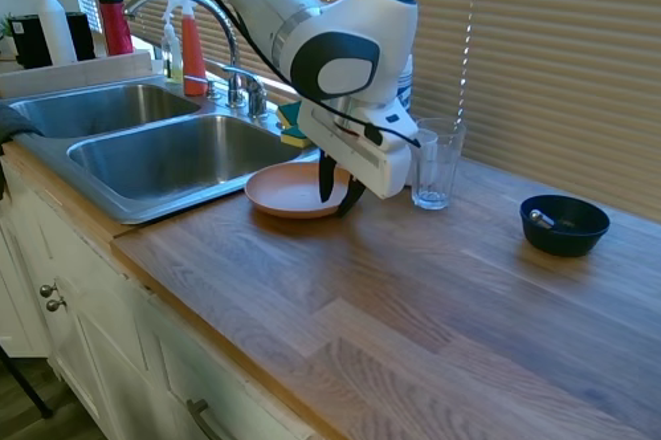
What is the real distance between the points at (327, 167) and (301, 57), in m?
0.251
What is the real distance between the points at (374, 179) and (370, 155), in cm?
3.3
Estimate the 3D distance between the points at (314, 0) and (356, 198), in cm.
28.5
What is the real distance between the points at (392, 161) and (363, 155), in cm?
5.7
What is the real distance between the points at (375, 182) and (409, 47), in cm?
18.0
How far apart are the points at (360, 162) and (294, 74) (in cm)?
18.7
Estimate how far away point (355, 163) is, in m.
0.731
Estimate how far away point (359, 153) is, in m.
0.718
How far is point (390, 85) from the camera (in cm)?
65.0
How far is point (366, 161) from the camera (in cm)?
71.4
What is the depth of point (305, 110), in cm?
76.8
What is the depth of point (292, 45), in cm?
56.1
